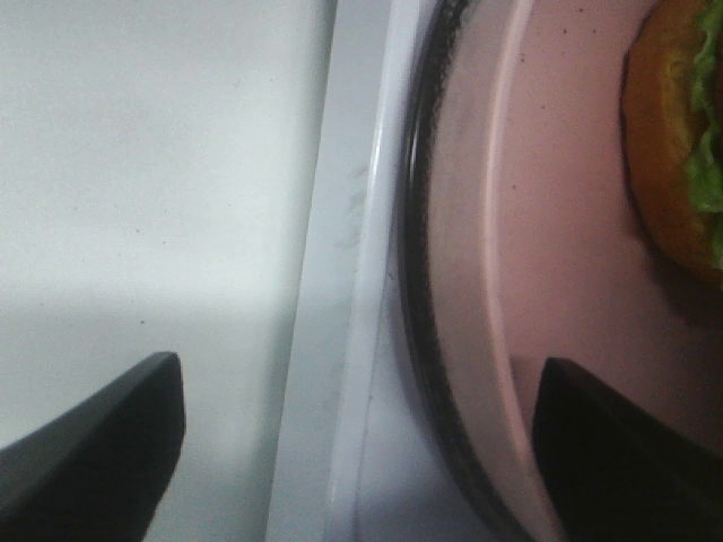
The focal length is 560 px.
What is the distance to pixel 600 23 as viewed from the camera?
0.163 m

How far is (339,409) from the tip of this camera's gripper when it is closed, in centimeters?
1.4

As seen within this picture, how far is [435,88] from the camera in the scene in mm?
126

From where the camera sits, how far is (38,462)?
73mm

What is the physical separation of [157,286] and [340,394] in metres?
0.057

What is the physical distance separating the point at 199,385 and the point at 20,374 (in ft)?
0.140

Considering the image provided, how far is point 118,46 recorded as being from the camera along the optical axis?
14.4cm

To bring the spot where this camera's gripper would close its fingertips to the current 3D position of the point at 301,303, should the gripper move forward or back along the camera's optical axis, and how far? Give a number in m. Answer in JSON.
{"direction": "forward", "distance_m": 0.030}

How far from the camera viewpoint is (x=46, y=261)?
0.135 meters

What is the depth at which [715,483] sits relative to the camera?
7.5 cm

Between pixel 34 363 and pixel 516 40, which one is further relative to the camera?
pixel 34 363

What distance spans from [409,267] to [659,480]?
2.56 inches

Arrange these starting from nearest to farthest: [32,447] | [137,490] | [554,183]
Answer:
1. [32,447]
2. [137,490]
3. [554,183]

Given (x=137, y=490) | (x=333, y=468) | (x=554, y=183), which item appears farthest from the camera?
(x=554, y=183)

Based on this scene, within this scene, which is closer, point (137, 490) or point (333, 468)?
point (137, 490)

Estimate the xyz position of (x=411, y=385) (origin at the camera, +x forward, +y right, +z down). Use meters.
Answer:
(0.142, 0.012, 0.034)

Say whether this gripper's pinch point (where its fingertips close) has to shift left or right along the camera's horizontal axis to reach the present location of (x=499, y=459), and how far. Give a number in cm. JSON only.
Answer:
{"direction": "right", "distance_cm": 2.7}

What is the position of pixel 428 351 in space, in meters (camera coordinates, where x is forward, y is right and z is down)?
(0.127, 0.015, 0.023)

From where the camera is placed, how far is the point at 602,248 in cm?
17.0

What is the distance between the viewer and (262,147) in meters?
0.166

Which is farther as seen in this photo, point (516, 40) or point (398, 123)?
point (398, 123)

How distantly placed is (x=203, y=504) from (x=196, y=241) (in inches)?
2.87

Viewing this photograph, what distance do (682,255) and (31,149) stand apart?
6.90 inches

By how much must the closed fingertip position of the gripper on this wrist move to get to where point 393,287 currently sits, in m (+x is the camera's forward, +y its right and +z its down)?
(0.016, 0.007, -0.022)

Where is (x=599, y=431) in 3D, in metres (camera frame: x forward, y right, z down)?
(0.094, 0.039, 0.030)

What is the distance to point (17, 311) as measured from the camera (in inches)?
5.21

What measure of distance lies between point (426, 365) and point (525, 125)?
7.1cm
